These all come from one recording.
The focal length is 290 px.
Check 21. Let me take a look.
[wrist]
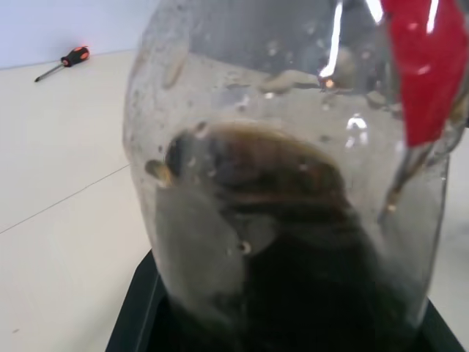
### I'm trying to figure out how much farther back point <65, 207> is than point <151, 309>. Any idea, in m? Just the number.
0.199

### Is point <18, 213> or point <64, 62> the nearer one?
point <18, 213>

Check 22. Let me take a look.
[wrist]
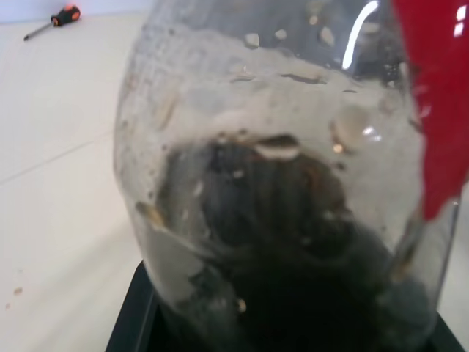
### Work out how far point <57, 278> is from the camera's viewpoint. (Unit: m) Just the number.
0.185

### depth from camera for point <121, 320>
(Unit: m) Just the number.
0.063

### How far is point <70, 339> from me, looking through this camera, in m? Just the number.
0.160

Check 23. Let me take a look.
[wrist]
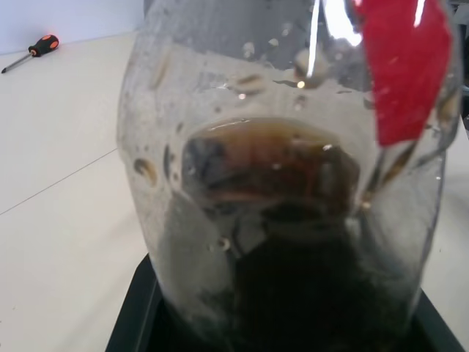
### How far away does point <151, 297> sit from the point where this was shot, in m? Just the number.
0.064

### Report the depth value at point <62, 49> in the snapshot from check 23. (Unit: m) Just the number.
0.594

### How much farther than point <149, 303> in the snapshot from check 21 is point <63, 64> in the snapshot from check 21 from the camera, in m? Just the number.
0.495

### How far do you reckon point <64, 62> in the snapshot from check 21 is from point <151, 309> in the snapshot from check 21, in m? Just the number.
0.636

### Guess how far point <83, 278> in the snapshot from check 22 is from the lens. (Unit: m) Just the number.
0.188

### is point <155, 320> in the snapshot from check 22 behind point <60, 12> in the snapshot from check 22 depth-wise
No

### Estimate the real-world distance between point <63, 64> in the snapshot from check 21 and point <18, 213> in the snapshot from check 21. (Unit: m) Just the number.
0.426

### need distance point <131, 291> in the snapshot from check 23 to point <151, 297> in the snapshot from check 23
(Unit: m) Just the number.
0.016

